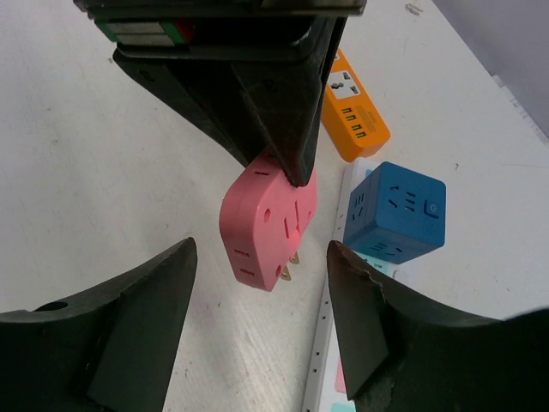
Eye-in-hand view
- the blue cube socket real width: 3.2 inches
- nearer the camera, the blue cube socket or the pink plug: the pink plug
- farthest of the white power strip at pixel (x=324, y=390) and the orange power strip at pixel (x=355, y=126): the orange power strip
